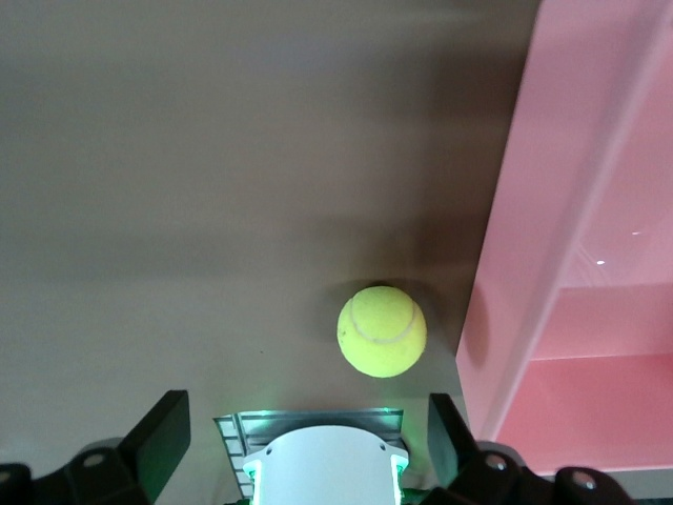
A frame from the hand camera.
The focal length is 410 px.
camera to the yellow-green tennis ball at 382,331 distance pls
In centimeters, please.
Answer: About 26.9 cm from the camera.
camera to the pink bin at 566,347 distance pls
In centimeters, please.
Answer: About 36.4 cm from the camera.
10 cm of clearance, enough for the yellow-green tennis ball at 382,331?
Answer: yes
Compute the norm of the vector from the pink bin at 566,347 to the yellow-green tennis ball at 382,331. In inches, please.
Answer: I get 8.0 in.
